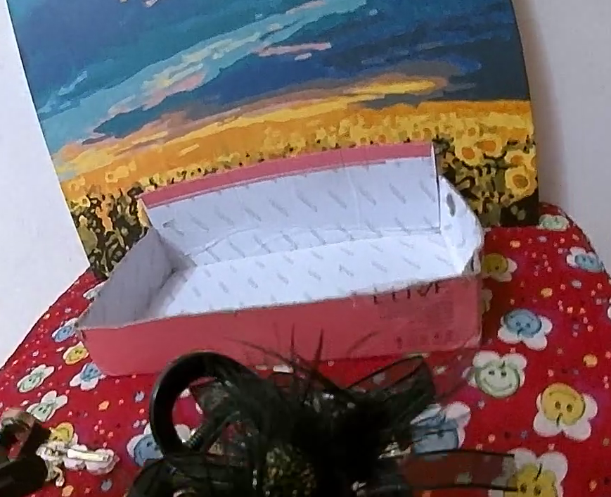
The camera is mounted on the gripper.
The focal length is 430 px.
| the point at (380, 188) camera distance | 38 centimeters. |
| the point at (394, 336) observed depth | 25 centimeters. |
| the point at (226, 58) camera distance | 38 centimeters. |
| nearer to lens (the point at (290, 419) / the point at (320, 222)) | The point at (290, 419). |
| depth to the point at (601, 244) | 42 centimeters. |
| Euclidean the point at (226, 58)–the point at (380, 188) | 19 centimeters. |
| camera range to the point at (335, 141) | 39 centimeters. |
